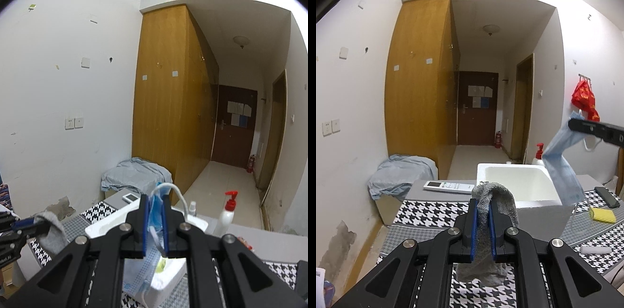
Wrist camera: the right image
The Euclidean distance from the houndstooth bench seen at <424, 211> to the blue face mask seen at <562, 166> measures 39.7 centimetres.
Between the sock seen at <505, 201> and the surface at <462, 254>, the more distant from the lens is the sock seen at <505, 201>.
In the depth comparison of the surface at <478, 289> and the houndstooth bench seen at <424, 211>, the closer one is the surface at <478, 289>.
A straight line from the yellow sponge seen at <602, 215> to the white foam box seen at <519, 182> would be 35.4 centimetres long.
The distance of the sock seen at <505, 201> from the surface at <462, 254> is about 6.1 centimetres.
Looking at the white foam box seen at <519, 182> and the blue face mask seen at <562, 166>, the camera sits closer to the blue face mask.
